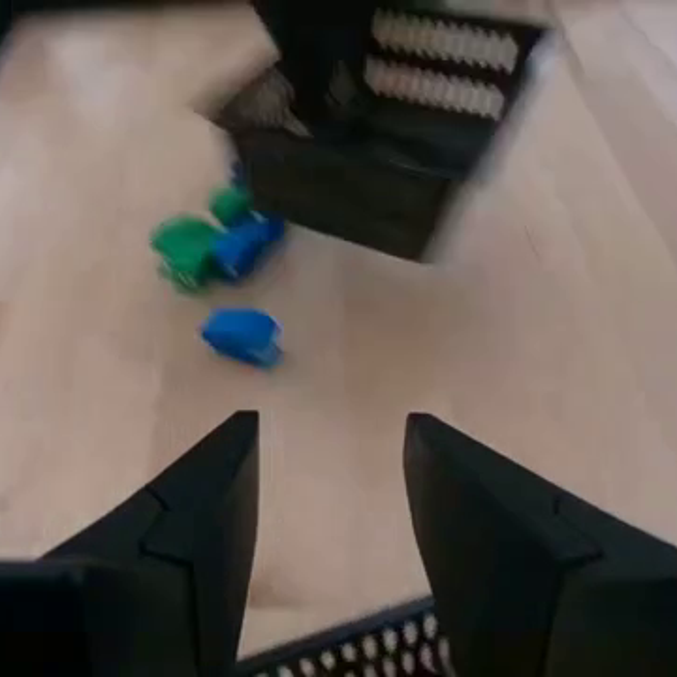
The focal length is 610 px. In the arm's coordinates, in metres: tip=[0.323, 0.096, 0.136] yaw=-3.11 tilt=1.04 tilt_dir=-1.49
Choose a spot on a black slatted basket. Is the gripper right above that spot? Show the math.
Black slatted basket: pixel (431, 74)
Spot straight below the gripper: (342, 640)
Error right in the picture ≈ 0.062 m
Error up in the picture ≈ 0.250 m
Picture right, in the arm's axes = (cos(yaw), sin(yaw)) = (cos(-3.11), sin(-3.11)) = (-1.000, -0.032)
Picture up, in the arm's axes = (-sin(yaw), cos(yaw)) = (0.032, -1.000)
Move = error right · picture right + error up · picture up = 0.062 · (-1.000, -0.032) + 0.250 · (0.032, -1.000) = (-0.054, -0.252) m
Target = tip + move = (0.323, 0.096) + (-0.054, -0.252) = (0.269, -0.156) m
Length of the move = √((-0.054)² + (-0.252)²) = 0.258 m
Lined up (within 0.02 m)? 0.258 ≥ 0.02, so no
